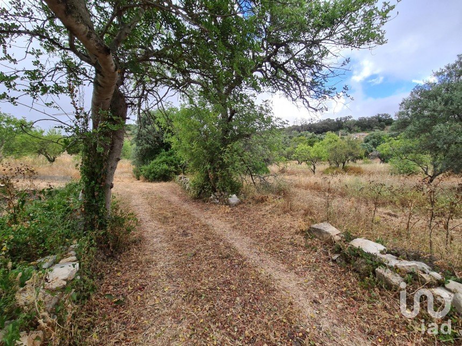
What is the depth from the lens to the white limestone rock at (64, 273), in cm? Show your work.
Opposite edges: (47, 272), (78, 270)
Real span across the view: about 38.5 cm
Span in pixels = sqrt((78 - 47)^2 + (272 - 270)^2) = 31 px
Focal length: about 180 px
Distance = focal length * real span / span in pixels = 180 * 38.5 / 31 = 223.5 cm
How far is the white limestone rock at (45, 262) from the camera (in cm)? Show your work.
Opposite edges: (37, 264), (56, 257)
Real span across the view: about 25.8 cm
Span in pixels = sqrt((56 - 37)^2 + (264 - 257)^2) = 20 px
Distance = focal length * real span / span in pixels = 180 * 25.8 / 20 = 232.2 cm
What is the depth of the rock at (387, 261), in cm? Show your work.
Opposite edges: (377, 254), (397, 262)
Real span across the view: about 35.4 cm
Span in pixels = sqrt((397 - 377)^2 + (262 - 254)^2) = 22 px
Distance = focal length * real span / span in pixels = 180 * 35.4 / 22 = 289.6 cm
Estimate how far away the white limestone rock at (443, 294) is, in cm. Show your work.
Opposite edges: (430, 290), (453, 295)
Real span across the view: about 30.4 cm
Span in pixels = sqrt((453 - 430)^2 + (295 - 290)^2) = 24 px
Distance = focal length * real span / span in pixels = 180 * 30.4 / 24 = 228.0 cm
